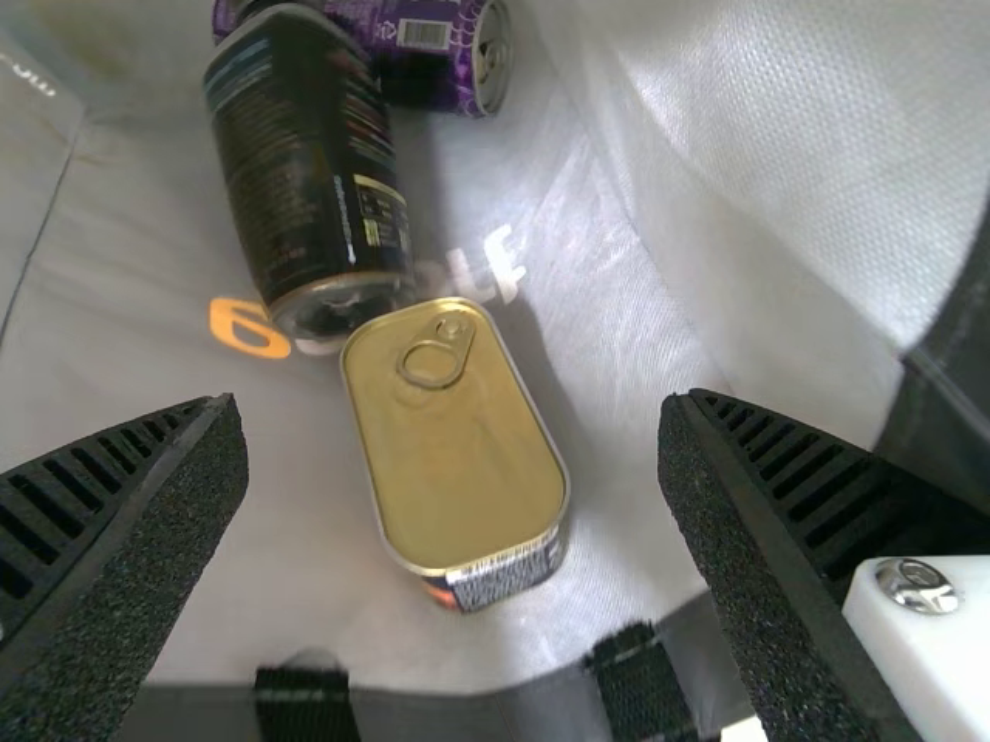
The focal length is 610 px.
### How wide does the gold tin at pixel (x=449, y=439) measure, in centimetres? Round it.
approximately 6 cm

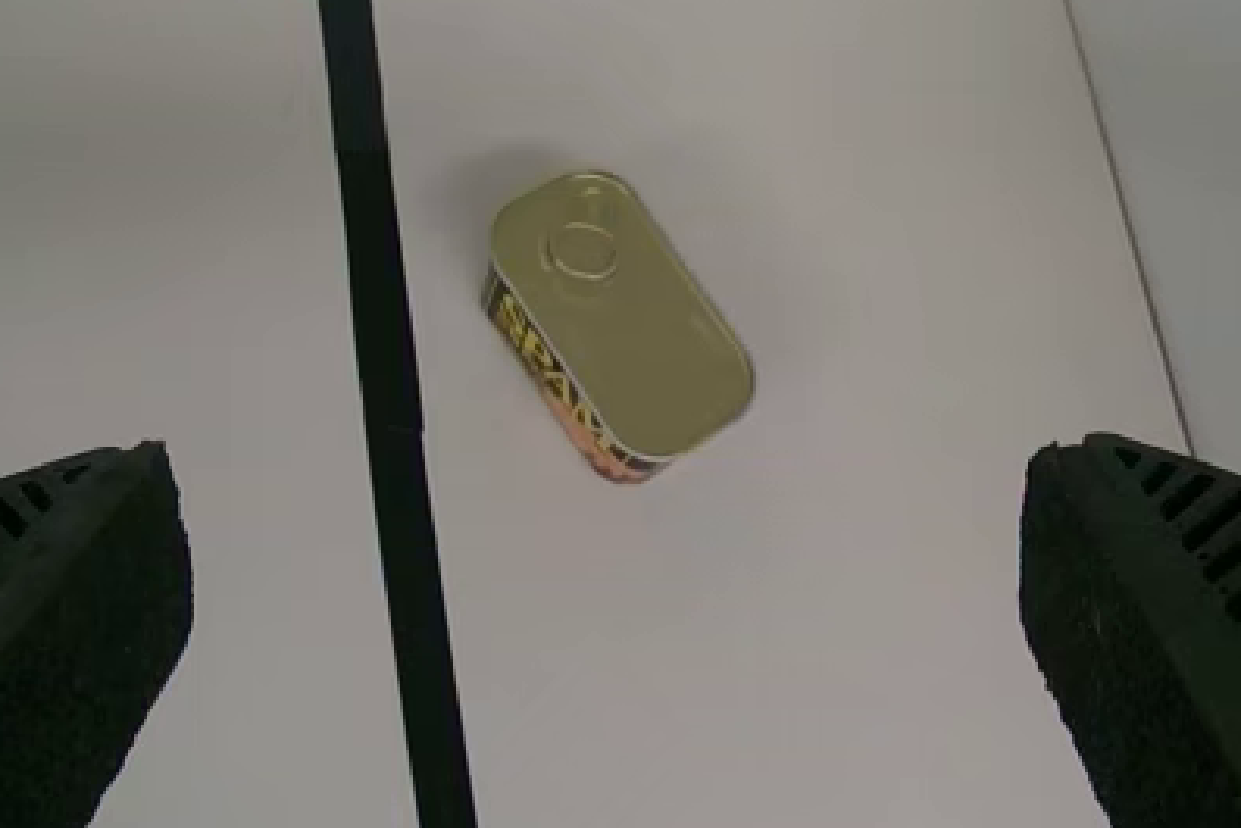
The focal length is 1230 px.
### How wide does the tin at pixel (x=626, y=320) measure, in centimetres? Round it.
approximately 6 cm

